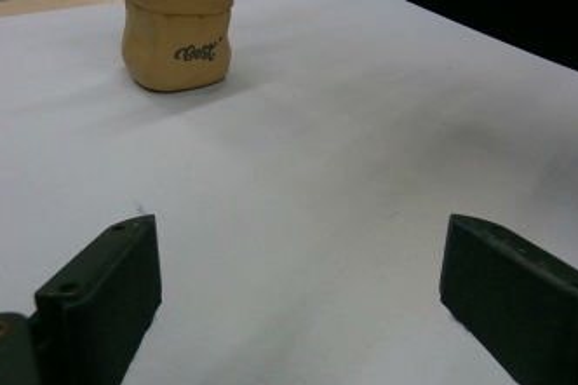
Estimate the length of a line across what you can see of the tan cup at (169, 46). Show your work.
Real span ≈ 7.9 cm
Endpoints: (122, 46), (228, 46)
Span in the image = 228 - 122 = 106 px
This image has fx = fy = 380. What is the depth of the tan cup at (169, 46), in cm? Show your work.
Depth = focal length * real span / span in the image = 380 * 7.9 / 106 = 28.3 cm
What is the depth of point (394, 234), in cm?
22.5
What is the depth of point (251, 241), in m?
0.205
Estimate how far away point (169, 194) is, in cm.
22.0
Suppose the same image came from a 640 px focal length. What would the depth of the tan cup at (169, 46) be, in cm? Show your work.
Depth = focal length * real span / span in the image = 640 * 7.9 / 106 = 47.7 cm
